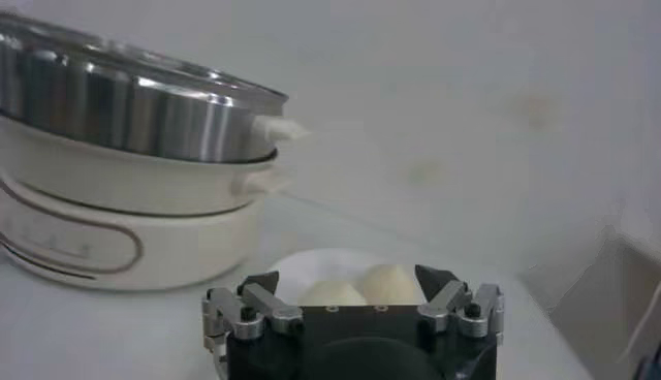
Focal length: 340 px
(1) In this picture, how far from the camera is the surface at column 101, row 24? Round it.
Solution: Approx. 73 cm.
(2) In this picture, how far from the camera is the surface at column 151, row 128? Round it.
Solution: Approx. 25 cm.
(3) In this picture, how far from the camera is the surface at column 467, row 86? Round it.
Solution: Approx. 63 cm.
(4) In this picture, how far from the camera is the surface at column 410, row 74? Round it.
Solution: Approx. 64 cm.
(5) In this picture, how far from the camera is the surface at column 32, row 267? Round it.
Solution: Approx. 29 cm.
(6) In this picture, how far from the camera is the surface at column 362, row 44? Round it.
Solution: Approx. 65 cm.
